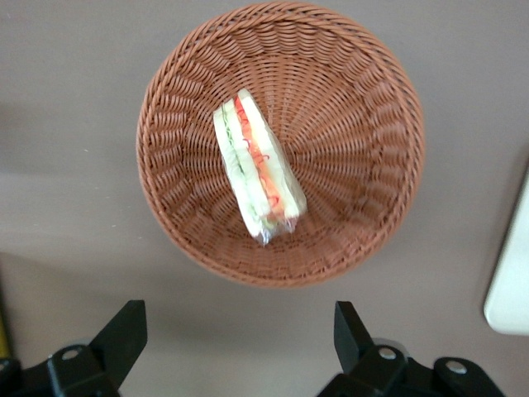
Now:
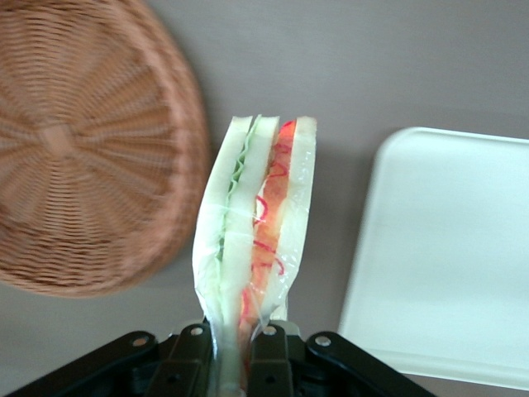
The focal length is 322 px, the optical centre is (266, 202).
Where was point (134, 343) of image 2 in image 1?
on the gripper
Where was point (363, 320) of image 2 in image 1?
[502, 291]
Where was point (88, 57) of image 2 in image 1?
[307, 90]
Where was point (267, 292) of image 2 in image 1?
moved
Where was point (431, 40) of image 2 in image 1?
out of view
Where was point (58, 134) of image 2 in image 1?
hidden
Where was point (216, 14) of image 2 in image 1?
[410, 52]
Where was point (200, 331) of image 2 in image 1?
on the gripper
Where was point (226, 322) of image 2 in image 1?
moved
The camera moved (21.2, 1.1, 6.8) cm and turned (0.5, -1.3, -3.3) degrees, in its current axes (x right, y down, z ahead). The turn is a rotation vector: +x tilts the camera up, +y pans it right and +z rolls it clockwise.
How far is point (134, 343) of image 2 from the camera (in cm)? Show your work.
Same point in image 1: it moves with the camera, so can't triangulate
Estimated depth ≈ 10.6 cm
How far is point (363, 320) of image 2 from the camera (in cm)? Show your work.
Same point in image 1: (502, 291)
Lens distortion: small
With the camera's turn undone = (502, 291) rotated by (-0.5, 1.3, 3.3) degrees = (508, 310)
Shift in x = 508 - 363 = 145 px
Pixels from centre = 508 - 266 = 242 px
Depth = (focal length × move right - pixels from centre × move ahead) / shift = (322 × 21.2 - 242 × 6.8) / 145 = (6826.4 - 1645.6) / 145 = 5180.8 / 145 = 35.7 cm
